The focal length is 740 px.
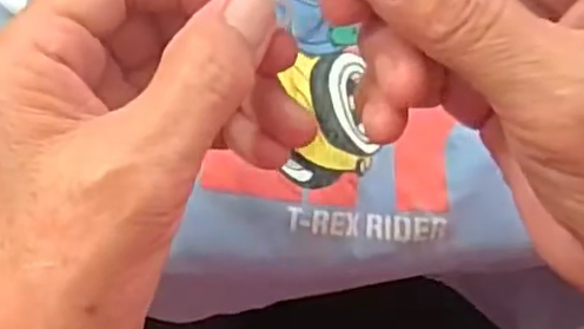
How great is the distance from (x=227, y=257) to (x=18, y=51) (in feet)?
0.40

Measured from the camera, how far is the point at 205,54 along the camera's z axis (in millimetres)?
177

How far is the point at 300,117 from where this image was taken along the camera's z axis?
21.0cm

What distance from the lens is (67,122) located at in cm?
16.8

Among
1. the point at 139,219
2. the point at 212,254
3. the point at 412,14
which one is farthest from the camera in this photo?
the point at 212,254

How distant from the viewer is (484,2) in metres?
0.19

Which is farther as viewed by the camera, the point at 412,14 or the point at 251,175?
the point at 251,175

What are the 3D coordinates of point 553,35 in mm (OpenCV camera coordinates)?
(58, -30, 184)

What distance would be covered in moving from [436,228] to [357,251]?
29 millimetres

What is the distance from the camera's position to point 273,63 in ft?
0.68

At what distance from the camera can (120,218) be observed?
0.16m

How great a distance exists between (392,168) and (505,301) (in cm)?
12.1

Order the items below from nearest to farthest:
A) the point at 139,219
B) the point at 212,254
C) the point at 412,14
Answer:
the point at 139,219, the point at 412,14, the point at 212,254

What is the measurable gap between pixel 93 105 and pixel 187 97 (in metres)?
0.03

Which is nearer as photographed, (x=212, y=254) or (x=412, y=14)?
(x=412, y=14)

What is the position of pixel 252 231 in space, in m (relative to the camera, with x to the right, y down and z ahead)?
(-0.015, 0.024, 0.268)

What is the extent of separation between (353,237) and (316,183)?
2.3cm

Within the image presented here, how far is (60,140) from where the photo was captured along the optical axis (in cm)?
16.6

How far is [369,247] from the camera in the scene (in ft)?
0.90

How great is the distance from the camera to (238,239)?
26.7 centimetres

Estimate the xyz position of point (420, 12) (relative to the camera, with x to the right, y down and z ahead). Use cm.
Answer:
(3.1, -3.8, 19.1)
